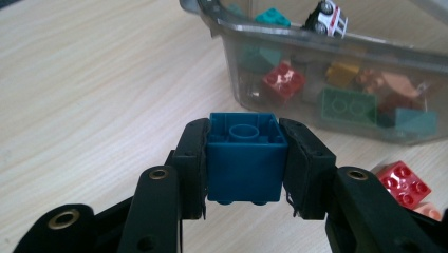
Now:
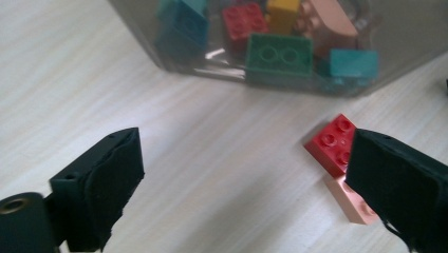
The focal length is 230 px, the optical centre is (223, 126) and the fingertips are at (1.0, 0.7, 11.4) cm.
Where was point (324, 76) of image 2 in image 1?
[384, 127]
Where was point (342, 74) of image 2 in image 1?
[405, 129]
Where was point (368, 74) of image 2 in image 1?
[428, 132]
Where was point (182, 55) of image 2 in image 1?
[261, 98]
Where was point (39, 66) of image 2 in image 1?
[143, 96]
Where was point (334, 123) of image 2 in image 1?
[395, 169]
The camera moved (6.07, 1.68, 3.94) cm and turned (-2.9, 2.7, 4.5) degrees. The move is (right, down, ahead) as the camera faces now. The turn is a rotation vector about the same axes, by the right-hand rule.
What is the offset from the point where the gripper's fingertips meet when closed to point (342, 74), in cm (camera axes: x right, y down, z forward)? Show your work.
In image 1: (405, 129)
Lens distortion: small
With the camera's turn undone = (405, 129) rotated by (2.9, -2.7, -4.5) degrees = (388, 104)
Disparity in x = 388 - 342 = 46 px
Pixels from centre = 388 - 223 = 165 px
Depth = (focal length * move right - pixels from centre * move ahead) / disparity = (230 * 6.07 - 165 * 3.94) / 46 = (1396.1 - 650.1) / 46 = 746 / 46 = 16.2 cm
Right of the camera = (x - centre x) * depth / focal length = (342 - 223) * 16.2 / 230 = 8.4 cm
Down from the camera = (y - centre y) * depth / focal length = (74 - 126) * 16.2 / 230 = -3.7 cm
From the fingertips = (right, down, depth) - fingertips = (8.4, -3.7, 16.2) - (1.0, 0.7, 11.4) = (7.4, -4.4, 4.8) cm
Between the fingers? no
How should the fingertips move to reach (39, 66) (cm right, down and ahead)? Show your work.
In image 1: (143, 96)
Lens distortion: small
With the camera's turn undone = (143, 96) rotated by (2.9, -2.7, -4.5) degrees = (127, 90)
Disparity in x = 127 - 39 = 88 px
Pixels from centre = 127 - 223 = -96 px
Depth = (focal length * move right - pixels from centre * move ahead) / disparity = (230 * 6.07 - (-96) * 3.94) / 88 = (1396.1 - (-378.24)) / 88 = 1774.34 / 88 = 20.2 cm
Right of the camera ~ -16.4 cm
Down from the camera ~ -5.3 cm
From the fingertips = (right, down, depth) - fingertips = (-16.4, -5.3, 20.2) - (1.0, 0.7, 11.4) = (-17.4, -6.0, 8.8) cm
Between the fingers? no
